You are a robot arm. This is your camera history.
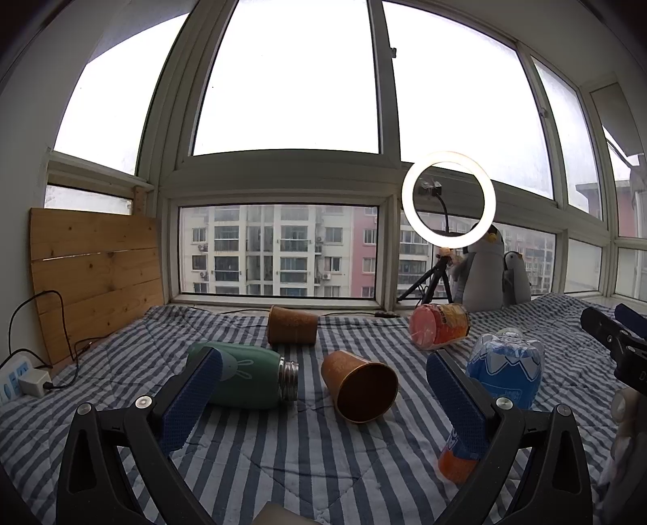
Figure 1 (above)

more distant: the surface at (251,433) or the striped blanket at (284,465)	The surface at (251,433)
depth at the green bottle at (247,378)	22.9 cm
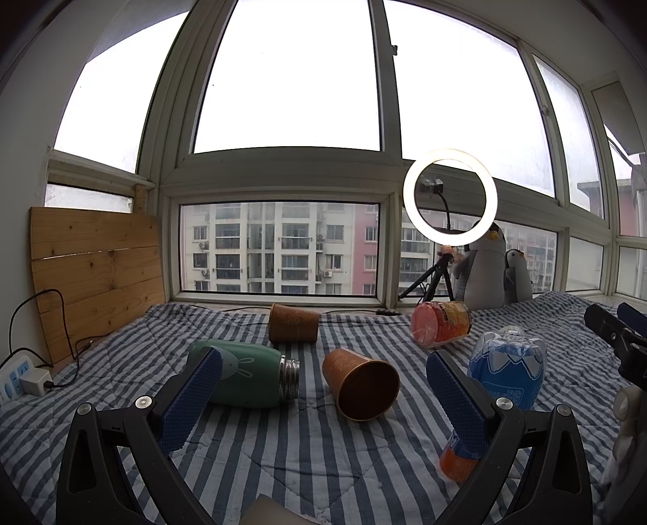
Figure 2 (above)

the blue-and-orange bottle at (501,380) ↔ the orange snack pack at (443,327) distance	27.3 cm
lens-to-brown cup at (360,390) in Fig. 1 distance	26.7 cm
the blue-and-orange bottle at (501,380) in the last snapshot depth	12.2 cm
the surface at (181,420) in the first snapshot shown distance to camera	6.4 cm
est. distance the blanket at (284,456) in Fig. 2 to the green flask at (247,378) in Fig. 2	8.8 cm
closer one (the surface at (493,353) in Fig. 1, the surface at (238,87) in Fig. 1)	The surface at (493,353) in Fig. 1
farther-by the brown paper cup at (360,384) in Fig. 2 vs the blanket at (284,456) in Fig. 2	9.3 cm
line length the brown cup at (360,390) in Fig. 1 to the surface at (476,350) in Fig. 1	15.7 cm
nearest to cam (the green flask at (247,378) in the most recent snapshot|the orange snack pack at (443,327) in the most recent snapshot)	The green flask
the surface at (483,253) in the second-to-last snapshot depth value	64.1 cm
